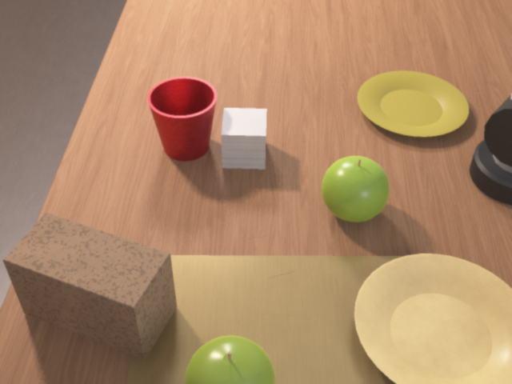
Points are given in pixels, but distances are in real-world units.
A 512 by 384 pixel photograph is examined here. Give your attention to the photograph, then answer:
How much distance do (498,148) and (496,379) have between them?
0.948ft

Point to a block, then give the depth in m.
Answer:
(244, 138), 0.830 m

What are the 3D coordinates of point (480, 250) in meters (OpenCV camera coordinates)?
(0.263, 0.069, 0.766)

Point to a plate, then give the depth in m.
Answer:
(437, 322), 0.688 m

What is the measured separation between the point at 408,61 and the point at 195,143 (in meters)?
0.412

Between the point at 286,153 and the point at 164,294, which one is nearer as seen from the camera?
the point at 164,294

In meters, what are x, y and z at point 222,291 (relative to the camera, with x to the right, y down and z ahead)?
(-0.037, 0.110, 0.719)

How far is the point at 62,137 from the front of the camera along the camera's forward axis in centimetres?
212.1

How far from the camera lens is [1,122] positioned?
2.172 m

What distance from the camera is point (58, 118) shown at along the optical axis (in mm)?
2194

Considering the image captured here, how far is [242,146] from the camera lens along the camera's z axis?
838mm

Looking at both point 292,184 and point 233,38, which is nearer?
point 292,184

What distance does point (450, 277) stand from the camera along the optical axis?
0.720 metres

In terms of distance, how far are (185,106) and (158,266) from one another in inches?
12.76

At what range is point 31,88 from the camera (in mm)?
2314

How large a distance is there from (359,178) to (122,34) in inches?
21.92

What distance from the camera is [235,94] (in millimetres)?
986

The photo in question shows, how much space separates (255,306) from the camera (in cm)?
70.6

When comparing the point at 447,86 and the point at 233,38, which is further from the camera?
the point at 233,38
